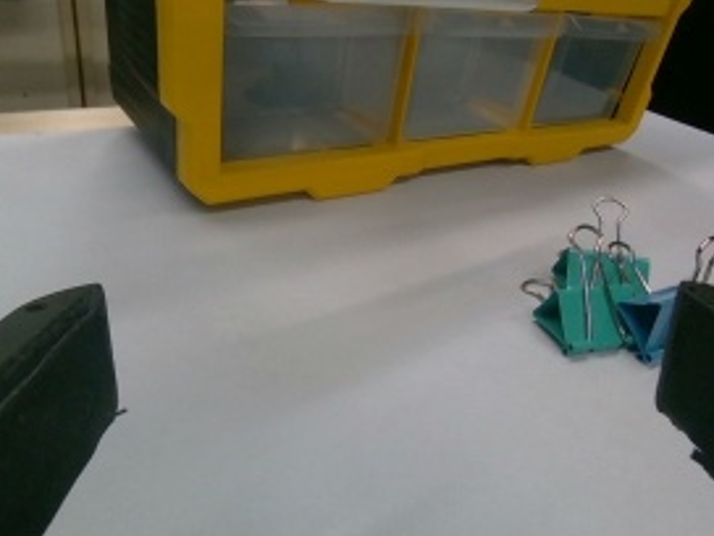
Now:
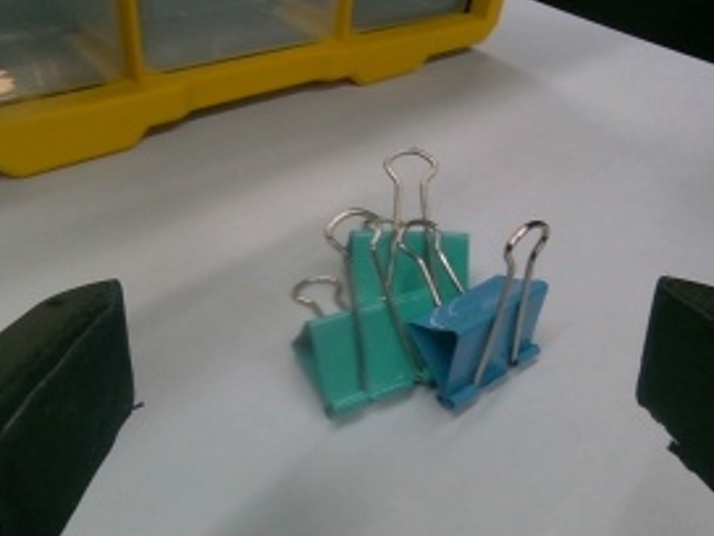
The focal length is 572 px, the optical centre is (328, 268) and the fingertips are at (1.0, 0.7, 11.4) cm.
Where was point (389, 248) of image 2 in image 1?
[599, 258]
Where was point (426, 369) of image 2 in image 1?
[630, 335]
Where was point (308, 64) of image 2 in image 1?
[500, 145]
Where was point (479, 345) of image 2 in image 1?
[671, 319]
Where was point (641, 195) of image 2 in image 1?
out of view
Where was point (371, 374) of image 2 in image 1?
[594, 330]
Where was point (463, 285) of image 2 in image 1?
[649, 289]
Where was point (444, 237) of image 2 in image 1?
[635, 257]
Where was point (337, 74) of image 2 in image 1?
[518, 155]
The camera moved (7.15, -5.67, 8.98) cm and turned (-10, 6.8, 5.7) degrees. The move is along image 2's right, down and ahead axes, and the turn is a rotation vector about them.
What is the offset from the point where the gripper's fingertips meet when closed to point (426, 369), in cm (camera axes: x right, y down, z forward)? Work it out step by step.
In image 1: (630, 335)
Lens distortion: small
Corrected for the turn = (630, 335) rotated by (10, -6.8, -5.7) degrees = (548, 209)
Parallax in y = 209 - 369 = -160 px
Pixels from centre = 209 - 268 = -59 px
Depth = (focal length * move down - pixels from centre * move ahead) / parallax = (572 * (-5.67) - (-59) * 8.98) / (-160) = (-3243.24 - (-529.82)) / (-160) = -2713.42 / (-160) = 17.0 cm
Right of the camera = (x - centre x) * depth / focal length = (426 - 328) * 17.0 / 572 = 2.9 cm
Down from the camera = (y - centre y) * depth / focal length = (369 - 268) * 17.0 / 572 = 3.0 cm
Offset = (right, down, depth) - fingertips = (2.9, 3.0, 17.0) - (1.0, 0.7, 11.4) = (1.9, 2.3, 5.6) cm
Between the fingers? no
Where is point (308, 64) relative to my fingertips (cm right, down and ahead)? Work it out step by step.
In image 1: (500, 145)
Lens distortion: small
Corrected for the turn = (500, 145) rotated by (10, -6.8, -5.7) degrees = (417, 26)
Parallax in x = 417 - 308 = 109 px
Pixels from centre = 417 - 328 = 89 px
Depth = (focal length * move right - pixels from centre * move ahead) / parallax = (572 * 7.15 - 89 * 8.98) / 109 = (4089.8 - 799.22) / 109 = 3290.58 / 109 = 30.2 cm
Right of the camera = (x - centre x) * depth / focal length = (308 - 328) * 30.2 / 572 = -1.1 cm
Down from the camera = (y - centre y) * depth / focal length = (64 - 268) * 30.2 / 572 = -10.8 cm
Offset = (right, down, depth) - fingertips = (-1.1, -10.8, 30.2) - (1.0, 0.7, 11.4) = (-2.1, -11.5, 18.8) cm
Between the fingers? no
